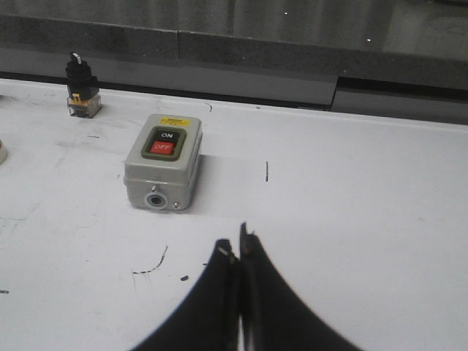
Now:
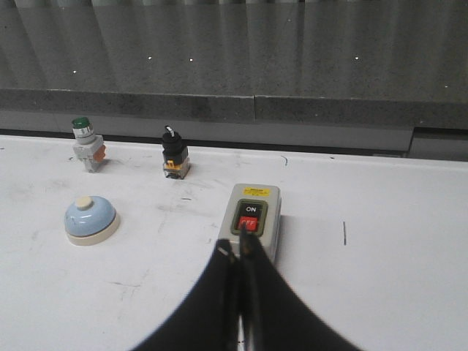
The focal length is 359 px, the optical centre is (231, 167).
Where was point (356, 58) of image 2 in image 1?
[286, 13]
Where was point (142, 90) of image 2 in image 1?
[47, 15]
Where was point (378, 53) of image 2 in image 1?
[306, 12]
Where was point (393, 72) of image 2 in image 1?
[320, 25]
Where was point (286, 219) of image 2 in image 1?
[206, 158]
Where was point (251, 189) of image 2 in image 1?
[168, 119]
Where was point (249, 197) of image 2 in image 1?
[166, 125]
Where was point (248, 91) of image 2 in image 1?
[172, 26]
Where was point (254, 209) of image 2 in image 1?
[170, 135]
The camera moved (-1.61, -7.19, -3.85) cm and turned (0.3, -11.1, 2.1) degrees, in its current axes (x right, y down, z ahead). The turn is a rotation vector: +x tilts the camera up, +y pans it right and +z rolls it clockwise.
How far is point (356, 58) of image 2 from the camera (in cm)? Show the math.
In image 1: (286, 13)
Lens distortion: small
Without the rotation = (286, 13) rotated by (-0.3, 11.1, -2.1) degrees = (354, 4)
Disparity in y = 4 - 58 = -54 px
Pixels from centre = 4 - 167 = -163 px
Depth = (focal length * move down - pixels from centre * move ahead) / disparity = (359 * (-7.19) - (-163) * (-3.85)) / (-54) = (-2581.21 - 627.55) / (-54) = -3208.76 / (-54) = 59.4 cm
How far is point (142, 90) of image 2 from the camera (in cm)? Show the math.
In image 1: (47, 15)
Lens distortion: small
Without the rotation = (47, 15) rotated by (-0.3, 11.1, -2.1) degrees = (123, 34)
Disparity in y = 34 - 90 = -56 px
Pixels from centre = 34 - 167 = -133 px
Depth = (focal length * move down - pixels from centre * move ahead) / disparity = (359 * (-7.19) - (-133) * (-3.85)) / (-56) = (-2581.21 - 512.05) / (-56) = -3093.26 / (-56) = 55.2 cm
